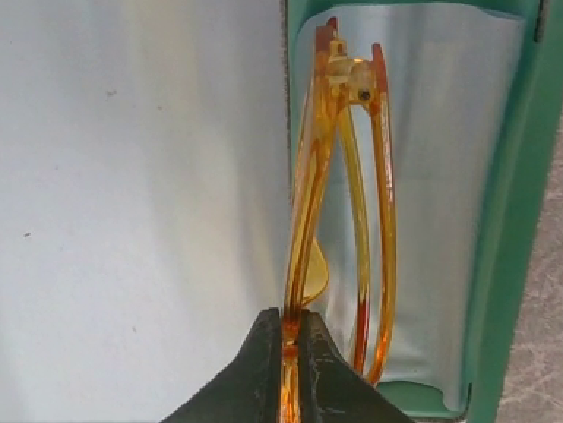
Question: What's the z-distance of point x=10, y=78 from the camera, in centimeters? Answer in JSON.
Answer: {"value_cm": 19.1}

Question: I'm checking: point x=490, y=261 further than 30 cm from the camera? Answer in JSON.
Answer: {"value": false}

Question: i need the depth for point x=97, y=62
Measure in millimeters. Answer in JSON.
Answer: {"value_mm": 184}

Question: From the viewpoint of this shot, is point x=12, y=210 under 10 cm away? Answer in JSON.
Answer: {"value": false}

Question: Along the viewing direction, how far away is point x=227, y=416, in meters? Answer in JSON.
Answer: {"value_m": 0.081}

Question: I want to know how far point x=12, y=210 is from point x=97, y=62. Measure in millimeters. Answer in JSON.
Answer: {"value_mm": 71}

